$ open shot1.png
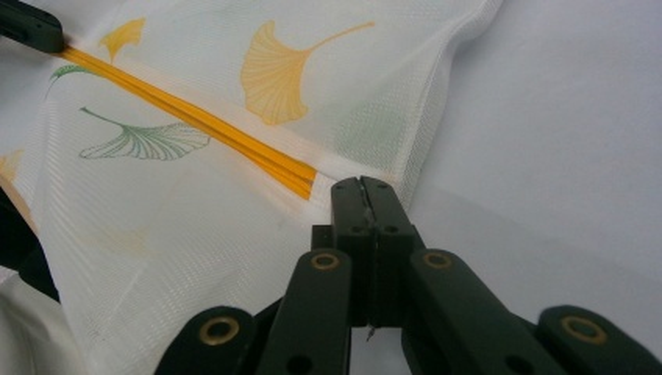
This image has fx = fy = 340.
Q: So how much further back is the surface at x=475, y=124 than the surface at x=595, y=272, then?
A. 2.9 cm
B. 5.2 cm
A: A.
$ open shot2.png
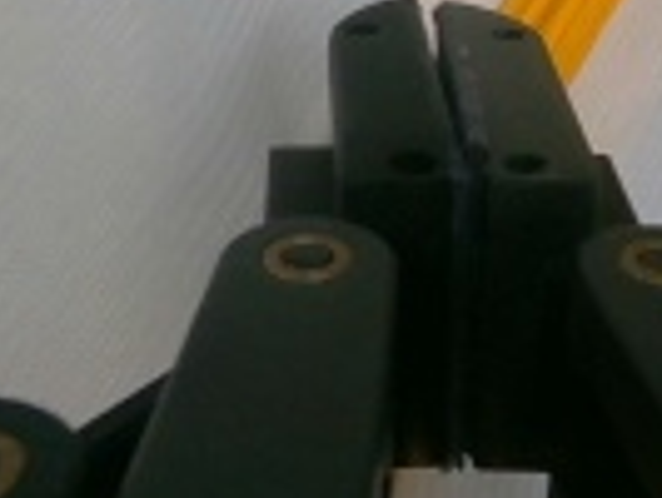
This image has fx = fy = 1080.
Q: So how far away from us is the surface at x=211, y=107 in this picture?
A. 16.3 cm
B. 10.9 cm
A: B.
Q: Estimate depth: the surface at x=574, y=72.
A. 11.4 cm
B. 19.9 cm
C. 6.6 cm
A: A.
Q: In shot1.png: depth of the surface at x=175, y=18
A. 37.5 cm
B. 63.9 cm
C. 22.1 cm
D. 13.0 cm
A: C.
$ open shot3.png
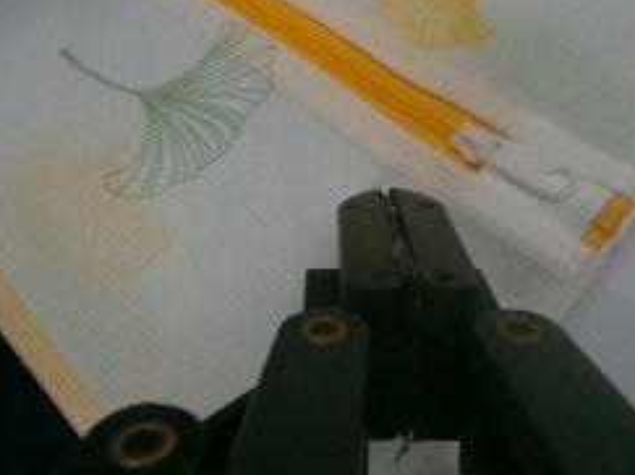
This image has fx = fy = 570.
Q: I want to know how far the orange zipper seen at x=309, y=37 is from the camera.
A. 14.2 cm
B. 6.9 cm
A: A.
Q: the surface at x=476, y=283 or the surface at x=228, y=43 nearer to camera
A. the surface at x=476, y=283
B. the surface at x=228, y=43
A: A.
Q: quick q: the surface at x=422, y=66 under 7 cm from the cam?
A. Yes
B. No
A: B.
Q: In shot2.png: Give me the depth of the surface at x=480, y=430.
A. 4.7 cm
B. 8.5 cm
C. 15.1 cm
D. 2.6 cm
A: B.
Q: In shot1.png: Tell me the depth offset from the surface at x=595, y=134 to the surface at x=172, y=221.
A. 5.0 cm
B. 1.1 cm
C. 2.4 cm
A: C.
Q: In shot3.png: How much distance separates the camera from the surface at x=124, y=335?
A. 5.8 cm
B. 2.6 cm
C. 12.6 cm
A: C.
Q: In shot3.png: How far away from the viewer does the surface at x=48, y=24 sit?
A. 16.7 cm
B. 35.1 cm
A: A.
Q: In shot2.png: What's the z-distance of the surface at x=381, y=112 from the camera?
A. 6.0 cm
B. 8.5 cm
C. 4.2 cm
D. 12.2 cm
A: B.
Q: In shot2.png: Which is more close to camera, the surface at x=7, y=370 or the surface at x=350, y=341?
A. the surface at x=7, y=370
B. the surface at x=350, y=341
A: B.
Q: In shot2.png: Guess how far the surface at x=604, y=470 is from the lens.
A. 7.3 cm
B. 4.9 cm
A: A.
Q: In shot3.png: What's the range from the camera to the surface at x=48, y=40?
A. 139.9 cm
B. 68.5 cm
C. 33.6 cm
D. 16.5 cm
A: D.
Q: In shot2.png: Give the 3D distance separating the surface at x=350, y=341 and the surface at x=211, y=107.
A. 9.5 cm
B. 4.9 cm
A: B.
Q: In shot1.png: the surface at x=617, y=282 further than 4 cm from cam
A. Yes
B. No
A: A.
